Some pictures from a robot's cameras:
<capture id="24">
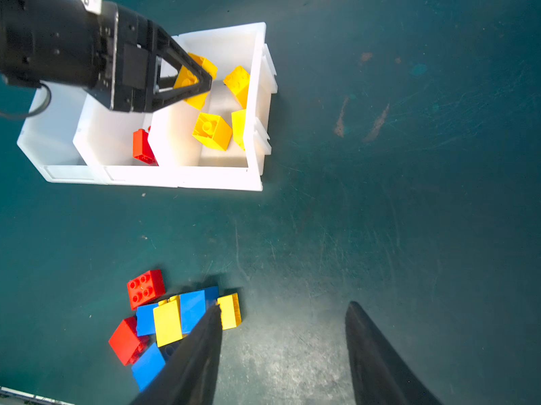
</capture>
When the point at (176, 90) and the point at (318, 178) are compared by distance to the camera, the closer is the point at (176, 90).
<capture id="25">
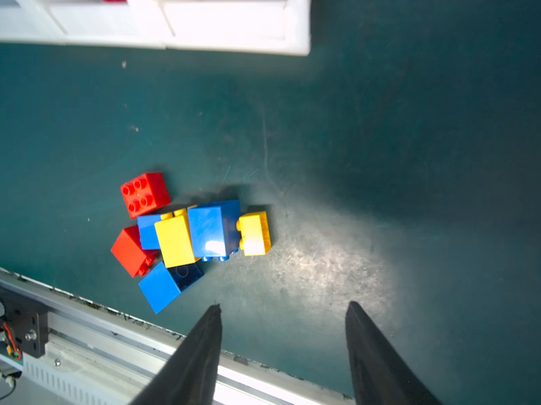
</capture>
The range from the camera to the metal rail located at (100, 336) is 29.5 cm.
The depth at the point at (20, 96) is 28.4 cm.
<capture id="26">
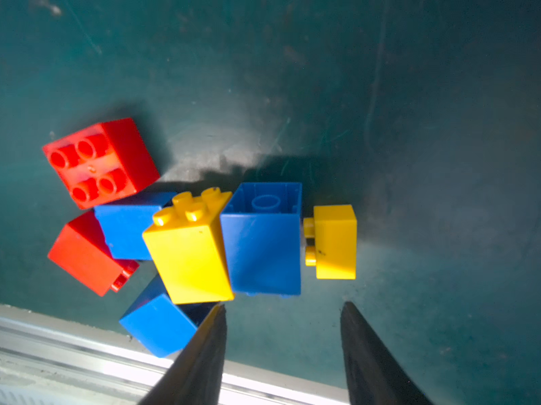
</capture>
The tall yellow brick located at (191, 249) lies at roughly 10.3 cm from the camera.
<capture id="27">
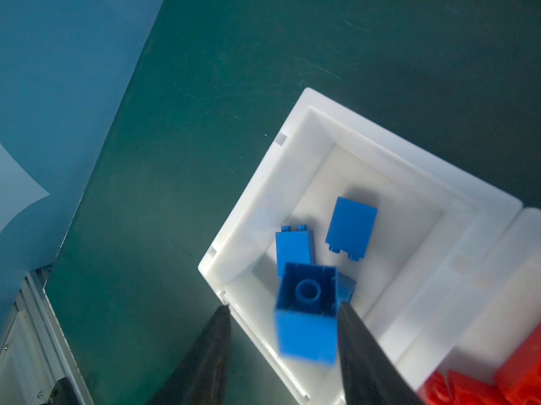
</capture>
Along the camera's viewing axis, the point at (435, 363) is 10.6 cm out.
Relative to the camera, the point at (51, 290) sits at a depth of 42.5 cm.
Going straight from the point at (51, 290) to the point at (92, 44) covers 39.5 cm.
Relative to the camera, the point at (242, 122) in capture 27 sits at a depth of 26.3 cm.
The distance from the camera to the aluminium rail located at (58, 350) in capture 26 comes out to 20.7 cm.
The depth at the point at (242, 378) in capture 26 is 18.3 cm.
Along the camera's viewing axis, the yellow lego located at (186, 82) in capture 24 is 23.3 cm out.
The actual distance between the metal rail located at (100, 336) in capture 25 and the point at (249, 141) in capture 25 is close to 29.5 cm.
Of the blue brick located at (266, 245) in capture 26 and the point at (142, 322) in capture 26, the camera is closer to the blue brick located at (266, 245) in capture 26.
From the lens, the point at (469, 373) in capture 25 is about 17.0 cm away.
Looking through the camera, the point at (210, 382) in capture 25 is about 8.7 cm away.
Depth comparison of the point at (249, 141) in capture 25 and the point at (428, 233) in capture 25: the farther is the point at (249, 141) in capture 25.
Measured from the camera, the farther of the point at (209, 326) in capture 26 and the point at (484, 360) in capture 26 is the point at (484, 360) in capture 26.
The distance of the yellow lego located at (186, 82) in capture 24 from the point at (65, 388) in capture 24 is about 40.5 cm.
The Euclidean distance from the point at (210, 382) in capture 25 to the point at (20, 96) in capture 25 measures 39.3 cm.
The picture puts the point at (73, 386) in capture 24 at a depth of 32.3 cm.
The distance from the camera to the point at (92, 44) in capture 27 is 33.2 cm.
